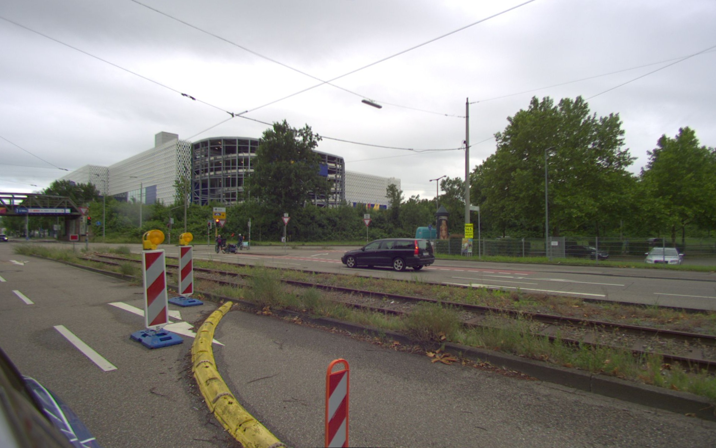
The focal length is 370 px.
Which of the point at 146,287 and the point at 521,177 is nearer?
the point at 146,287

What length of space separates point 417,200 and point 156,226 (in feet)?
150

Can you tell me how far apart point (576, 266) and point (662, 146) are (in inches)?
1321

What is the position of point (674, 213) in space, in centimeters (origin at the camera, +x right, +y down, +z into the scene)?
(3267, -89, 3777)

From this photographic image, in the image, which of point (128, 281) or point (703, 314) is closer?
point (703, 314)

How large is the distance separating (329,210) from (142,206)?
34880 mm

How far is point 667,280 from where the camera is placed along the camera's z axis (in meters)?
13.5

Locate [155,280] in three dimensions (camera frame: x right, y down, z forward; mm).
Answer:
(-6021, 1725, 11375)

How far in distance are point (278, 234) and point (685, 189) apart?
5776 cm

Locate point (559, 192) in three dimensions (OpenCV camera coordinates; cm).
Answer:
(1915, -277, 3439)

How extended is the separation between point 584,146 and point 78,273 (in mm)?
39232

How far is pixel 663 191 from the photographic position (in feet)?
143

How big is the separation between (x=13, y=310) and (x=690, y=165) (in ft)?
168

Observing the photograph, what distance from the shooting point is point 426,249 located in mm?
15595

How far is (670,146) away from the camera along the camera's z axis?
1566 inches

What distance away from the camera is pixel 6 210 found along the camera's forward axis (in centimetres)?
6901

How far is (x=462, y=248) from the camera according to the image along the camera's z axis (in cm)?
2423

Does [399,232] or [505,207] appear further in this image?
[399,232]

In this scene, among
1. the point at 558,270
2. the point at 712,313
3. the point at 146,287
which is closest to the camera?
the point at 712,313

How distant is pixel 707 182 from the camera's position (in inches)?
1496

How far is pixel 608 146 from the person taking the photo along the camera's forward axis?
116ft

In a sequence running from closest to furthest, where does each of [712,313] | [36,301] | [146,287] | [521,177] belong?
[712,313] < [36,301] < [146,287] < [521,177]

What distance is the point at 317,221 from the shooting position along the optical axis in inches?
2855
